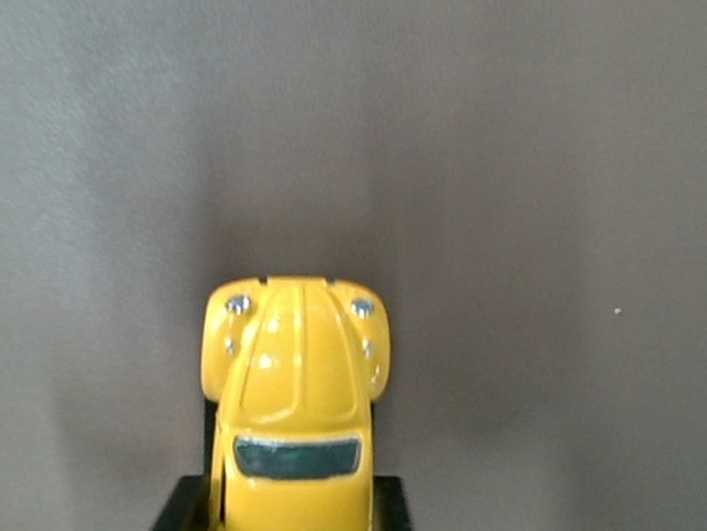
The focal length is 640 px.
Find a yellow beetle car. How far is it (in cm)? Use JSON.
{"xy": [297, 347], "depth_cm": 14.4}
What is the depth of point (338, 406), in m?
0.14
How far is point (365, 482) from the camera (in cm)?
14.5
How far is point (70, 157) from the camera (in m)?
0.16
